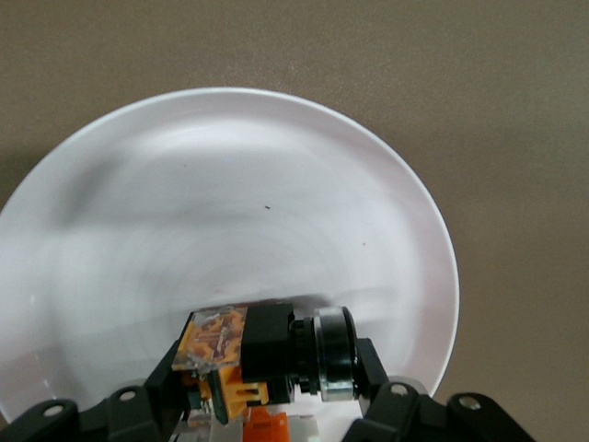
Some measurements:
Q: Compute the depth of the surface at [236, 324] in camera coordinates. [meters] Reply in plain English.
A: The surface at [236, 324] sits 0.140 metres from the camera.
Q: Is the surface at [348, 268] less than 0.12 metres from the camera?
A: No
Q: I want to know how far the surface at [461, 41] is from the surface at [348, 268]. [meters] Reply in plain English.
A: The vector from the surface at [461, 41] to the surface at [348, 268] has a length of 0.107 metres.
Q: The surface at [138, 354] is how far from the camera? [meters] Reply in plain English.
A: The surface at [138, 354] appears at a camera distance of 0.154 metres.
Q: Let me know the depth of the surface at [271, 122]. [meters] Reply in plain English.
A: The surface at [271, 122] lies at roughly 0.136 metres from the camera.
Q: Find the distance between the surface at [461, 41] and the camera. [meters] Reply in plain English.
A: Looking through the camera, the surface at [461, 41] is about 0.147 metres away.
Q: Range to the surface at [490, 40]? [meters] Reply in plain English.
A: From the viewpoint of this photo, the surface at [490, 40] is 0.148 metres away.
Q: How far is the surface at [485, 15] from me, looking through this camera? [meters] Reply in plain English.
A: Along the camera's viewing axis, the surface at [485, 15] is 0.146 metres out.
